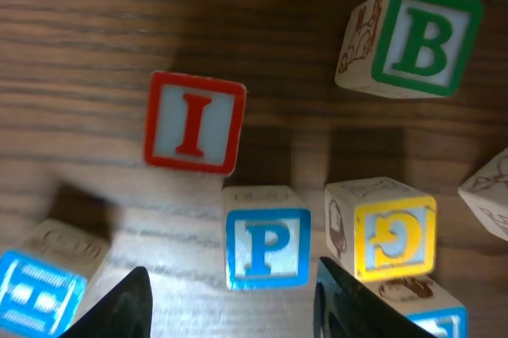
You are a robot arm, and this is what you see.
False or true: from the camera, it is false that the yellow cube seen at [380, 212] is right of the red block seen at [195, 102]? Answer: false
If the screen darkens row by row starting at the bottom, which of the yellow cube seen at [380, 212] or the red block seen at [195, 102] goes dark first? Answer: the yellow cube
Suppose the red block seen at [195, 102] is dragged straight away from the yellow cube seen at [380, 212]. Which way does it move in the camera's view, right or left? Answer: left
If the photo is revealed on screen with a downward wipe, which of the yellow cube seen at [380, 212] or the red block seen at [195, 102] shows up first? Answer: the red block
